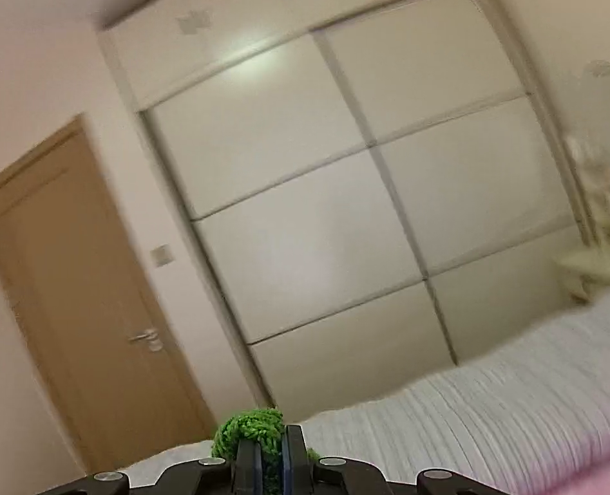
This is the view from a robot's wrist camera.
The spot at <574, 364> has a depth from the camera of 0.87 m.
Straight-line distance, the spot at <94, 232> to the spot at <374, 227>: 1.23 m.
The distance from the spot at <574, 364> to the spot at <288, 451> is 0.97 m.
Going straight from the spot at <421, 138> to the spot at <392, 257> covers 0.51 m.
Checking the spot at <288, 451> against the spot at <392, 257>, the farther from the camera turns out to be the spot at <392, 257>.
